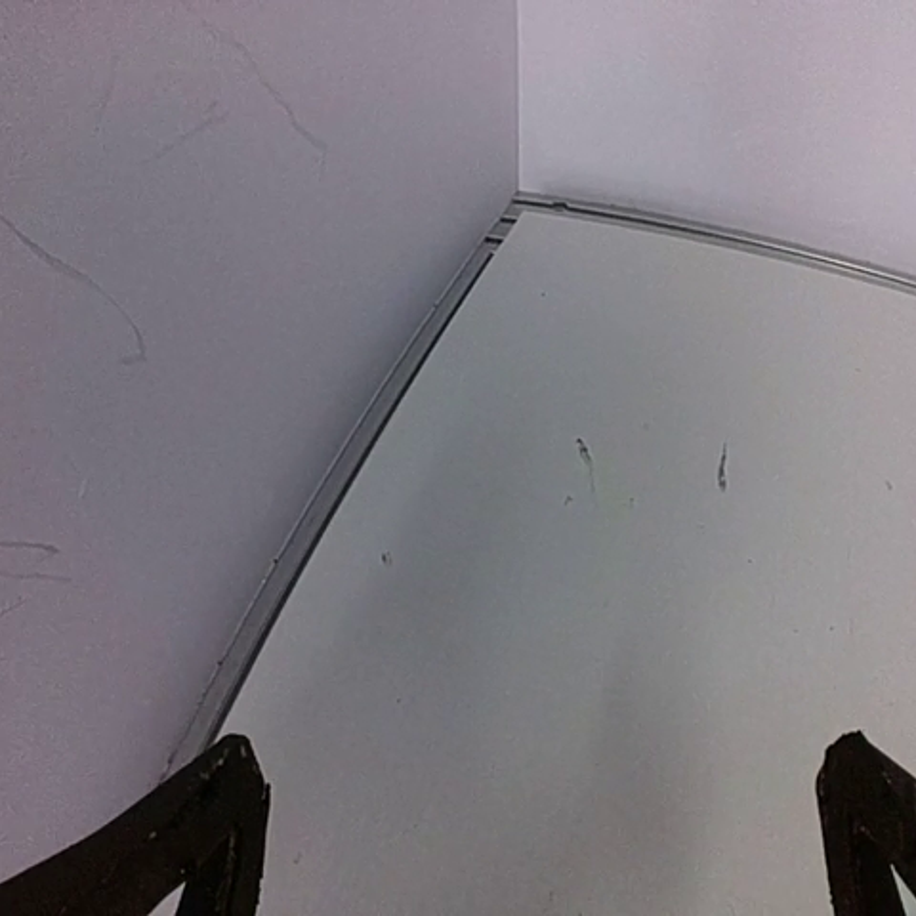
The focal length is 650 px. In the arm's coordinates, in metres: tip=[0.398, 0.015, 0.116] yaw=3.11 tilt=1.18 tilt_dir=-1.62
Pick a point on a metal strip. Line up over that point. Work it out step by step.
Metal strip: pixel (338, 497)
Where the gripper would land: (535, 855)
Gap right in the image ≈ -0.090 m
Gap up in the image ≈ 0.147 m
Image right, in the arm's axes = (cos(yaw), sin(yaw)) = (cos(3.11), sin(3.11)) = (-1.000, 0.032)
Image up, in the arm's axes = (-sin(yaw), cos(yaw)) = (-0.032, -1.000)
Move = gap right · image right + gap up · image up = -0.090 · (-1.000, 0.032) + 0.147 · (-0.032, -1.000) = (0.085, -0.150) m
Target = tip + move = (0.398, 0.015) + (0.085, -0.150) = (0.483, -0.135) m
Length of the move = √(0.085² + (-0.150)²) = 0.172 m
Already lined up (within 0.02 m)? 0.172 ≥ 0.02, so no
